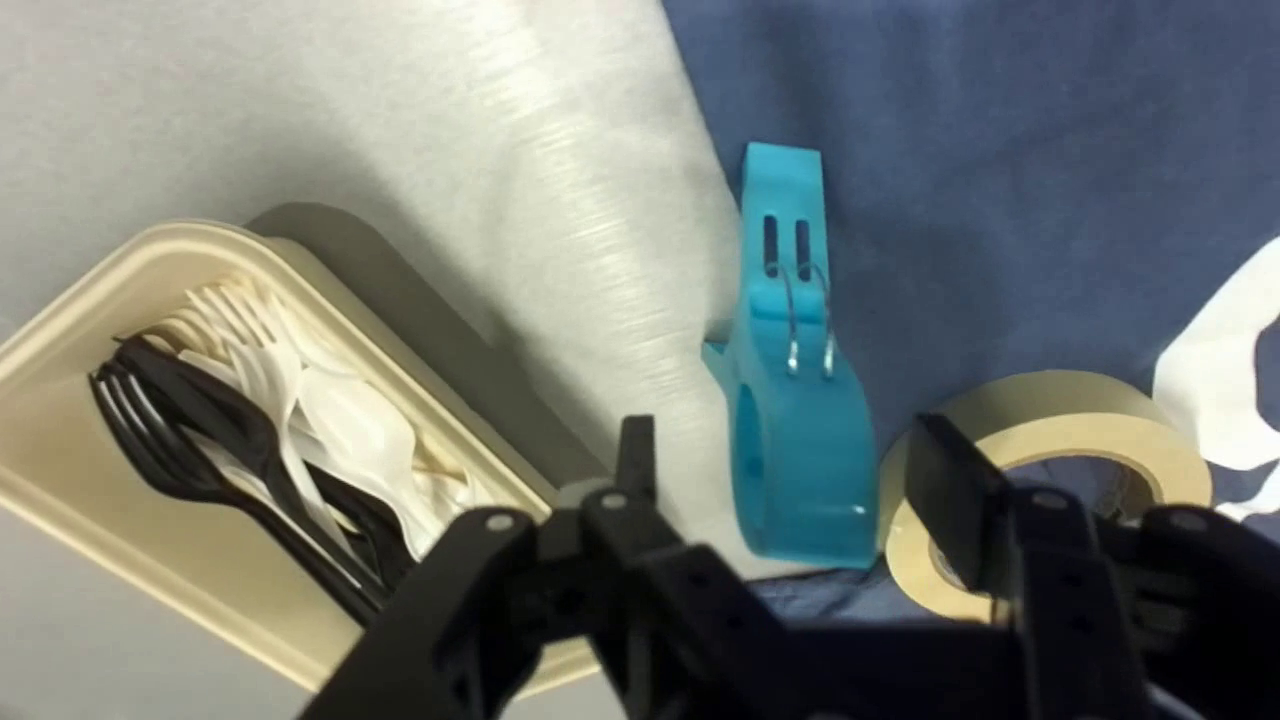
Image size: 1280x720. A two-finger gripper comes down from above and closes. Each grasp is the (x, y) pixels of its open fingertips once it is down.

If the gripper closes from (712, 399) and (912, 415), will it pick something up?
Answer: Yes

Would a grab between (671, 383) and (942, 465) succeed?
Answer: Yes

